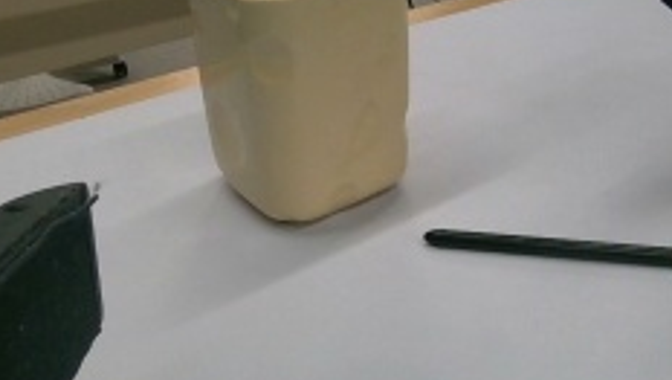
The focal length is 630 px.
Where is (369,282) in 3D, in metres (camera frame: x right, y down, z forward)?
(0.014, 0.038, 0.259)

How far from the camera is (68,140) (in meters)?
0.39

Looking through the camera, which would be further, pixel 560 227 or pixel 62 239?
pixel 560 227

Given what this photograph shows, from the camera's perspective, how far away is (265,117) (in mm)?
263

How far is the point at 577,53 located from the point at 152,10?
3.970ft

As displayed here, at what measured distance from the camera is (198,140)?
0.38 meters

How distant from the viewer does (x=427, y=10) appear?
0.66 meters

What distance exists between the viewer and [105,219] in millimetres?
312

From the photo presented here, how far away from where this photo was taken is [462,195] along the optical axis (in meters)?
0.31

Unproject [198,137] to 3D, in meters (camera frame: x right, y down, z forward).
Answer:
(-0.085, -0.032, 0.384)

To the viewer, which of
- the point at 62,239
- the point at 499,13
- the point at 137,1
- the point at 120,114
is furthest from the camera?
the point at 137,1

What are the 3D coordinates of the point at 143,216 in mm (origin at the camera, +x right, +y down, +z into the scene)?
(-96, 13, 311)

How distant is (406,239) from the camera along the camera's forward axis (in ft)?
0.93

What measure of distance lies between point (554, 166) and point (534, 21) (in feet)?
0.86

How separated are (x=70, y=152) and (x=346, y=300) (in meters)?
0.22

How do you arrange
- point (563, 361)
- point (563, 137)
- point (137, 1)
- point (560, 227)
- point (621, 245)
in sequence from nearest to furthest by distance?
point (563, 361)
point (621, 245)
point (560, 227)
point (563, 137)
point (137, 1)

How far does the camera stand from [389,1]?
26.3 centimetres

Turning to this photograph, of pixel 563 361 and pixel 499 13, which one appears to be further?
pixel 499 13

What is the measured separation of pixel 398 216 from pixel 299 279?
63 mm

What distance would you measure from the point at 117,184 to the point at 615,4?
479mm

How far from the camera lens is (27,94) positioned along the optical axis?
1794 mm

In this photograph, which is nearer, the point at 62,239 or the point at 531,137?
the point at 62,239

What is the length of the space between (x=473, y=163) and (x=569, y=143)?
5.9 centimetres
